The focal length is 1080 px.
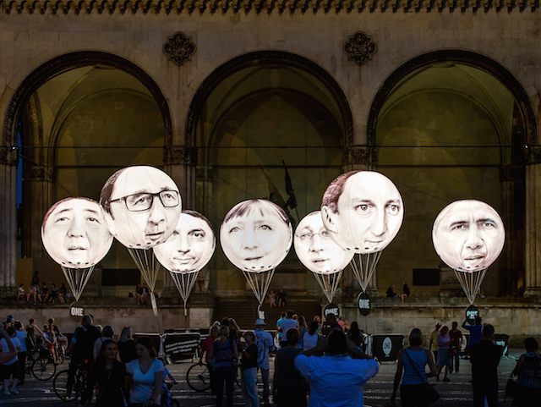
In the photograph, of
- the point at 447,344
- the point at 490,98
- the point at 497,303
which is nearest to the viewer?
the point at 447,344

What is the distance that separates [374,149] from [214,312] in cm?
874

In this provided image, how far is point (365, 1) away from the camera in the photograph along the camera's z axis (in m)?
38.9

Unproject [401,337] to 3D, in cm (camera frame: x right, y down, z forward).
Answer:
(387, 396, 3194)

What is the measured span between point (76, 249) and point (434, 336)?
10033mm

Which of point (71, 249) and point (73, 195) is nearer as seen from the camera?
point (71, 249)

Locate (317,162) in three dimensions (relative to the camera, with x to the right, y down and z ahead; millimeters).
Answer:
(2107, -1822, 48406)

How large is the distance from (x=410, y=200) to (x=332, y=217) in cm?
2181

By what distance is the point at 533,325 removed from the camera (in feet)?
122

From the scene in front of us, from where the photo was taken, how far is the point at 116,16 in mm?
39188

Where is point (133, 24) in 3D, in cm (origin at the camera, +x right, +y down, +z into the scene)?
(-499, -648, 3912)

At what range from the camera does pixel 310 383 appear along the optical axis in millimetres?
10109

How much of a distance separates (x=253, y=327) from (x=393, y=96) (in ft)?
41.0

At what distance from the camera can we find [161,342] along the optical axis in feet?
103

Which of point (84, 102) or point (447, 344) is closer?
point (447, 344)

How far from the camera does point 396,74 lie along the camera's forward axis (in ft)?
127

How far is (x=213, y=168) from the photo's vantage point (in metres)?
47.9

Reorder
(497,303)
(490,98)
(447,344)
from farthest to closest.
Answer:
(490,98) > (497,303) > (447,344)

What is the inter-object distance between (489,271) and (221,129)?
13.3m

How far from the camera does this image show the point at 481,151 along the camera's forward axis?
156 ft

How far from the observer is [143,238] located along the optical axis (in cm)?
2661

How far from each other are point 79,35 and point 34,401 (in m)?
20.8

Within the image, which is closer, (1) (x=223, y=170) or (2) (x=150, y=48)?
(2) (x=150, y=48)
